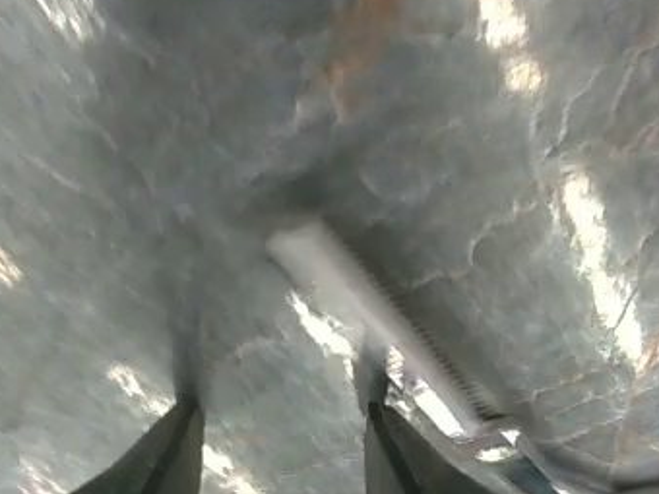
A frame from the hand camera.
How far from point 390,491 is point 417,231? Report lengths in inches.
About 1.6 in apart.
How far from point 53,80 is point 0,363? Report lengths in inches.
About 2.4 in apart.
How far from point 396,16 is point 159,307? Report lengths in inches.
About 2.4 in apart.
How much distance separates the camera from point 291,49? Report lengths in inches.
3.9 in.
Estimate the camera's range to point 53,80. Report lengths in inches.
Point 53,80 sits about 3.9 in away.
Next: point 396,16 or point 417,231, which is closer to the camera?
That's point 396,16.
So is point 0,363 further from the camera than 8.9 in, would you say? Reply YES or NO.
NO
